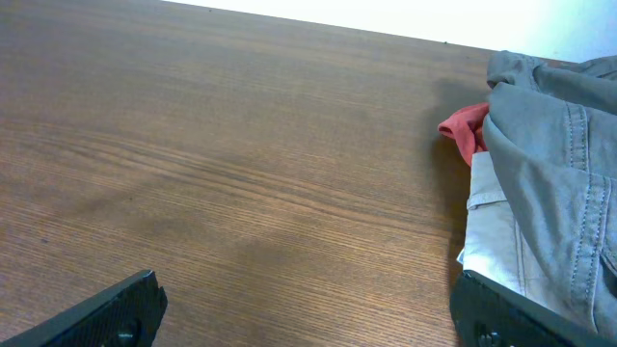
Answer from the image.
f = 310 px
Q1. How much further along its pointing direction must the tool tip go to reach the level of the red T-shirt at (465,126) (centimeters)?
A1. ~25 centimeters.

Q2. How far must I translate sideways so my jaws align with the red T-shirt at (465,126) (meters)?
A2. 0.17 meters to the right.

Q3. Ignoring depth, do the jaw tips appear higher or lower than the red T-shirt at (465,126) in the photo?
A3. Lower.

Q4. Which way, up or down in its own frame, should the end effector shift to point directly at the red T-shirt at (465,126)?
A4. Down.

